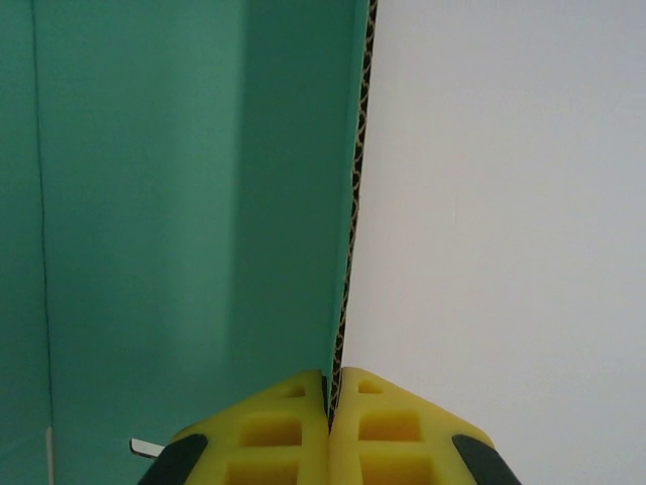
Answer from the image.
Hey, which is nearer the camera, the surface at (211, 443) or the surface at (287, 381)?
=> the surface at (211, 443)
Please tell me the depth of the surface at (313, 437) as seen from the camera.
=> 63 mm
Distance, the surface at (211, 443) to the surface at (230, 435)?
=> 3 mm
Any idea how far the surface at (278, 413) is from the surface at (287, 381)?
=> 12 mm
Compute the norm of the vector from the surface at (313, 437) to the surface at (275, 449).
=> 7 mm
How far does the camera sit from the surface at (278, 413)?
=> 72 mm
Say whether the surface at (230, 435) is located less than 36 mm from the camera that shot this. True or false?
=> false
